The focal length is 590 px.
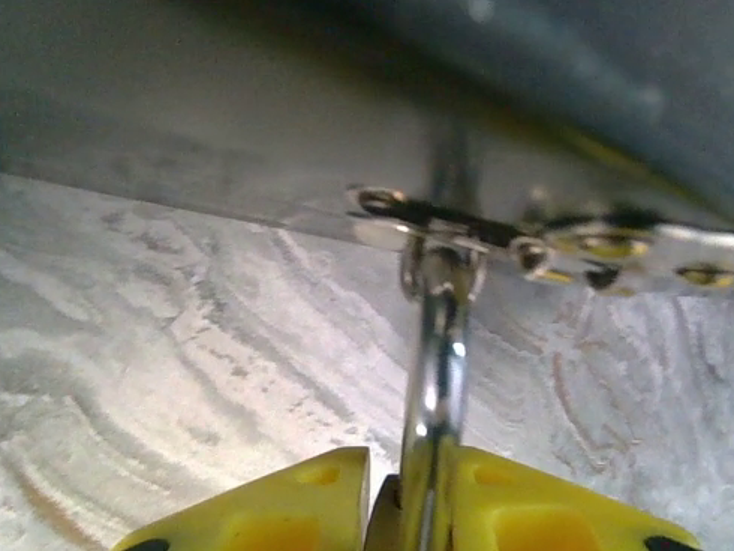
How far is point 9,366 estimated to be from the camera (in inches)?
3.34

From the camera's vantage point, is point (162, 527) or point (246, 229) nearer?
point (162, 527)

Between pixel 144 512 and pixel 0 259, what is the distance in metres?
0.046

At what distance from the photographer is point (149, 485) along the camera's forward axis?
9.9 centimetres

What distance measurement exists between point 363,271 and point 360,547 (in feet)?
0.221

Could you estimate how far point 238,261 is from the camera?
10.5 cm

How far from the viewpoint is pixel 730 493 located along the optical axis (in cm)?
27.1

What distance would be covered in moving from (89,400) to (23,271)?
2.2cm

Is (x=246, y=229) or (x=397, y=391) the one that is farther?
(x=397, y=391)

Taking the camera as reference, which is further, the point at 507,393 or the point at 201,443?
the point at 507,393

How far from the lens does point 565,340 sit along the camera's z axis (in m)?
0.173

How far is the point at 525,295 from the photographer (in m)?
0.159

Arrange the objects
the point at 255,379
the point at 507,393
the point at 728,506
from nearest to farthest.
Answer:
1. the point at 255,379
2. the point at 507,393
3. the point at 728,506

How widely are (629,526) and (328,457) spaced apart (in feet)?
0.131

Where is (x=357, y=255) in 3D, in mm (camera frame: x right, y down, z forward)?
(-2, -4, 122)

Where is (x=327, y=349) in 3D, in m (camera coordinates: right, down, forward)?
(-0.008, 0.015, 0.119)

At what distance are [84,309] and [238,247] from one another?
0.088 feet

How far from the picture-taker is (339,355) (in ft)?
0.397

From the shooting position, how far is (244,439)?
0.358ft

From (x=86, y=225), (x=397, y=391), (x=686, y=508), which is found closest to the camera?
(x=86, y=225)

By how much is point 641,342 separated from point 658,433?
0.040 metres

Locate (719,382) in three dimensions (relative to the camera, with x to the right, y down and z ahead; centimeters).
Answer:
(15.6, 4.7, 25.2)

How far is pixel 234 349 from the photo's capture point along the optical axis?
4.19 inches
